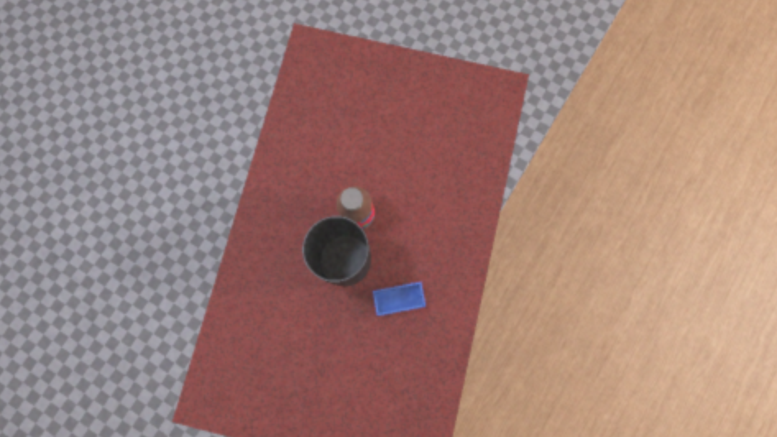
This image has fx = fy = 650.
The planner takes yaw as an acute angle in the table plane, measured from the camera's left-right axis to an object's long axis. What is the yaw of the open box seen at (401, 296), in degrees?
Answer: 10°
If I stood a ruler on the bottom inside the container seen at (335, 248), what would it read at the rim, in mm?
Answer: 131 mm
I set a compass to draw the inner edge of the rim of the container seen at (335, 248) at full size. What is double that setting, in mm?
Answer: 85 mm
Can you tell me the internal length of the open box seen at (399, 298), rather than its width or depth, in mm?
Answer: 68 mm
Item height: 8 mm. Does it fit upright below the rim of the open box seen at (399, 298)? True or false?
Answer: true
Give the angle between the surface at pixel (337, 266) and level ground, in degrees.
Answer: 0°
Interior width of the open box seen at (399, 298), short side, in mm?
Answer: 31 mm
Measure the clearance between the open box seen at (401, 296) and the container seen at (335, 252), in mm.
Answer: 24 mm
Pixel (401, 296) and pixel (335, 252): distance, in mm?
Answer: 122 mm
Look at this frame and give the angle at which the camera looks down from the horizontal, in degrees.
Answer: 79°
